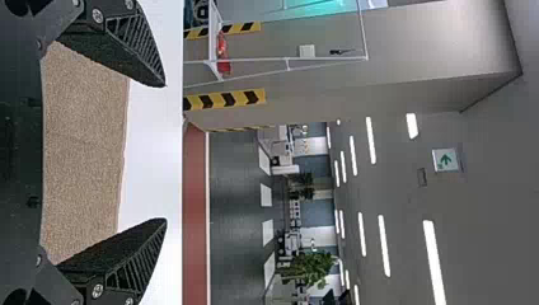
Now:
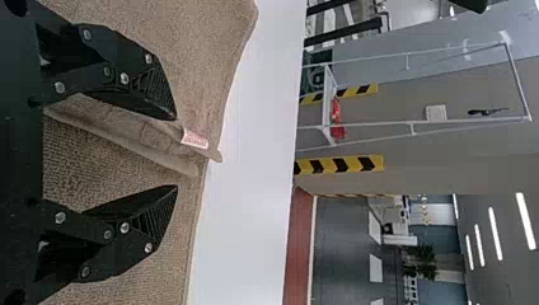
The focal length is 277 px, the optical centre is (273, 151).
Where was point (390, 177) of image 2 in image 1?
[272, 109]
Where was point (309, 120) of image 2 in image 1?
[196, 54]
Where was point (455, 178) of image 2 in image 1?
[321, 108]
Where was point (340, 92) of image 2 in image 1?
[225, 27]
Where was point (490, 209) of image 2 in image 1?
[350, 137]
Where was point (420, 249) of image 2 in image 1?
[302, 176]
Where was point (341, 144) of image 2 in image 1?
[228, 79]
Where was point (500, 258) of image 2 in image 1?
[355, 174]
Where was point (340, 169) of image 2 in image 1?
[228, 103]
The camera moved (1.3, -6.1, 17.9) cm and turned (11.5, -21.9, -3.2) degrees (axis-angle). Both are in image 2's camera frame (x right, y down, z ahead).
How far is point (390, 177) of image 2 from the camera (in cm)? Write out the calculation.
In image 1: (272, 109)
Lens distortion: small
Without the rotation = (272, 109) rotated by (-11.5, 21.9, 3.2) degrees = (384, 168)
Parallax in y = 168 − 177 = -9 px, too small to triangulate
Estimated depth ≈ 211.5 cm
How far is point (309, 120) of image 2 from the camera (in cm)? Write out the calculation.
In image 1: (196, 54)
Lens distortion: small
Without the rotation = (196, 54) rotated by (-11.5, 21.9, 3.2) degrees = (309, 114)
Parallax in y = 114 − 120 = -6 px, too small to triangulate
Estimated depth ≈ 234.0 cm
